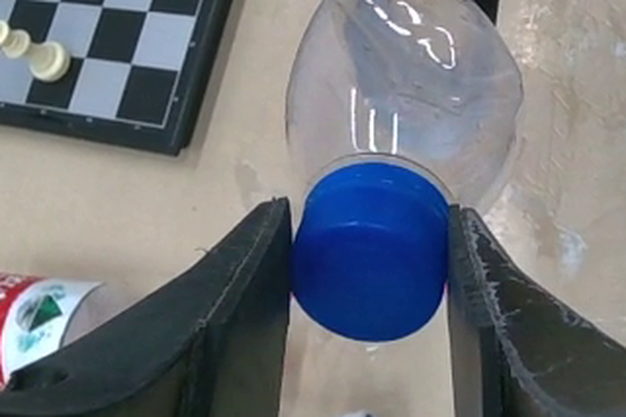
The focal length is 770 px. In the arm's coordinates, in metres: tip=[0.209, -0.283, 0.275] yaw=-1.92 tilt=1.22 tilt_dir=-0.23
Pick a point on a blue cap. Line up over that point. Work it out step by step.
Blue cap: pixel (372, 235)
Spot straight below the gripper: (367, 222)
Error right in the picture: about 0.005 m
Error up in the picture: about -0.006 m
Picture right, in the arm's axes = (cos(yaw), sin(yaw)) = (cos(-1.92), sin(-1.92)) = (-0.342, -0.940)
Picture up, in the arm's axes = (-sin(yaw), cos(yaw)) = (0.940, -0.342)
Move = error right * picture right + error up * picture up = 0.005 * (-0.342, -0.940) + (-0.006) * (0.940, -0.342) = (-0.007, -0.003) m
Goal = tip + move = (0.209, -0.283) + (-0.007, -0.003) = (0.202, -0.286) m
Distance to move = sqrt((-0.007)^2 + (-0.003)^2) = 0.008 m
Lined up before the move (within 0.02 m)? 0.008 < 0.02, so yes
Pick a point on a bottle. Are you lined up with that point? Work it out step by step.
Bottle: pixel (403, 100)
Spot straight below the gripper: (367, 222)
Error right in the picture: about 0.004 m
Error up in the picture: about 0.028 m
Picture right, in the arm's axes = (cos(yaw), sin(yaw)) = (cos(-1.92), sin(-1.92)) = (-0.342, -0.940)
Picture up, in the arm's axes = (-sin(yaw), cos(yaw)) = (0.940, -0.342)
Move = error right * picture right + error up * picture up = 0.004 * (-0.342, -0.940) + 0.028 * (0.940, -0.342) = (0.025, -0.013) m
Goal = tip + move = (0.209, -0.283) + (0.025, -0.013) = (0.234, -0.296) m
Distance to move = sqrt(0.025^2 + (-0.013)^2) = 0.028 m
Lined up (within 0.02 m)? 0.028 >= 0.02, so no
